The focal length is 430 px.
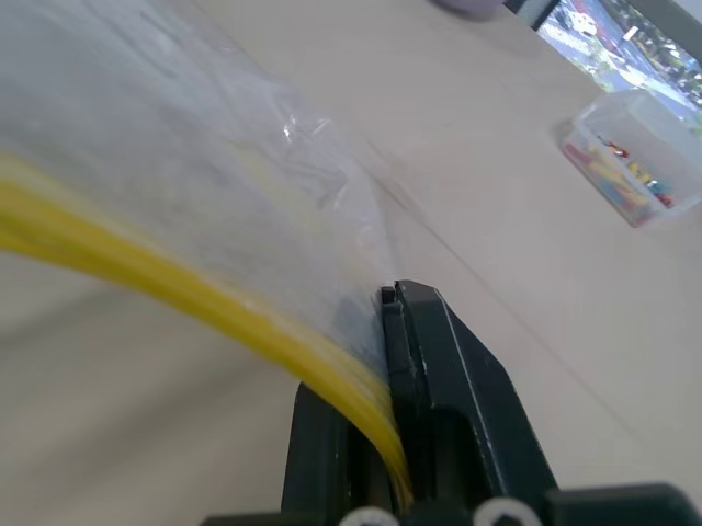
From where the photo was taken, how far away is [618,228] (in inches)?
14.07

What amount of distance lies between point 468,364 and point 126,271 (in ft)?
0.174

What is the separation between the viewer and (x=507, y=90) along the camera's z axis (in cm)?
40.0

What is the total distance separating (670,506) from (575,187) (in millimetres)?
362

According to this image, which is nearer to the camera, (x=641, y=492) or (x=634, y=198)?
(x=641, y=492)

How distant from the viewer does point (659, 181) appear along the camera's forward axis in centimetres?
42.3

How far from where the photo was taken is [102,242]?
0.062m

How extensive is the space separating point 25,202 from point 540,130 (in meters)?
0.411

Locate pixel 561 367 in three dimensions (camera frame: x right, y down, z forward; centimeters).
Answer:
(11.6, 5.7, 23.0)

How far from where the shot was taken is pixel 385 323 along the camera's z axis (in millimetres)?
75

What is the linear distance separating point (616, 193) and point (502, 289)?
205mm

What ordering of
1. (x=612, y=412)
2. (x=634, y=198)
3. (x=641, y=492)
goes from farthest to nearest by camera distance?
(x=634, y=198)
(x=612, y=412)
(x=641, y=492)

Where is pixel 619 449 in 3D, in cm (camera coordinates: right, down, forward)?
(13.8, 9.4, 21.4)

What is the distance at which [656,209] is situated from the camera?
0.364m

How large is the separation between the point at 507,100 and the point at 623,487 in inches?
15.68

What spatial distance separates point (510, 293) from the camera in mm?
246

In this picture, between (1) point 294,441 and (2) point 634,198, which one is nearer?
(1) point 294,441

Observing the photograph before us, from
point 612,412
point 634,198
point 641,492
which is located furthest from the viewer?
point 634,198

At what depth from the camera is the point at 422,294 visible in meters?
0.081

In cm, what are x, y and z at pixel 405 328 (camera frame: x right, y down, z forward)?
(1.0, 1.1, 7.3)

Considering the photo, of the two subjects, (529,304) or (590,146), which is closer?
(529,304)

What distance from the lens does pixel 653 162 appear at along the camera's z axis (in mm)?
431

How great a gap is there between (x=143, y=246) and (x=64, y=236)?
0.011 meters
